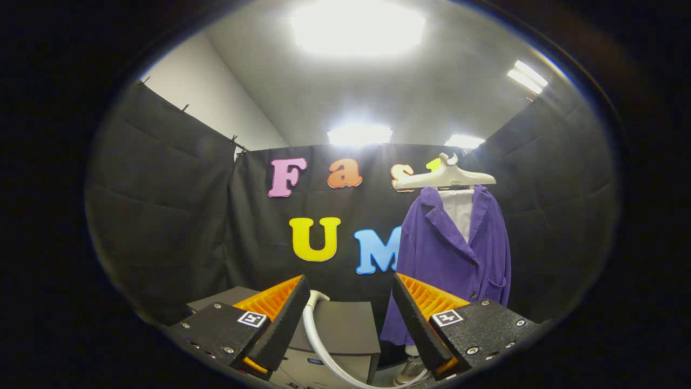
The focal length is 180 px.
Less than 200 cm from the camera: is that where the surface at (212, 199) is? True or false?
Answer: True.
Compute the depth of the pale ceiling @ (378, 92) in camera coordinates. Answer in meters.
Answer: 1.842
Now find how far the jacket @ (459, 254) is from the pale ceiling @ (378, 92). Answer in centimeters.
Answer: 228.5
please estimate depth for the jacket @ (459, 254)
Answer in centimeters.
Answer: 40.4
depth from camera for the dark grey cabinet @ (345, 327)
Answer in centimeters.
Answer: 34.3
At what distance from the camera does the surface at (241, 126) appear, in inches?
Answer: 53.2
